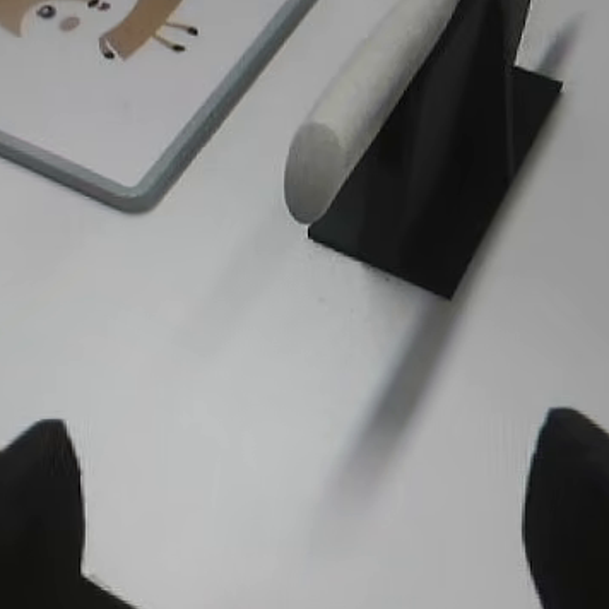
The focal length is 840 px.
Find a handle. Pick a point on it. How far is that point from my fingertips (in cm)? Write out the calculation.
Where the fingertips would meet: at (308, 482), depth ≈ 12.1 cm
Handle: at (382, 74), depth ≈ 26.3 cm
Forward = object depth - fingertip depth = 26.3 - 12.1 = 14.2 cm
Right of the fingertips ≈ 2.2 cm
Down from the fingertips ≈ -9.8 cm
Total distance = sqrt(forward^2 + right^2 + down^2) = sqrt(14.2^2 + 2.2^2 + (-9.8)^2) = 17.4 cm
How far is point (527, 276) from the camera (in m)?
0.40
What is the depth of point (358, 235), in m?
0.41
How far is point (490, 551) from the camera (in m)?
0.33
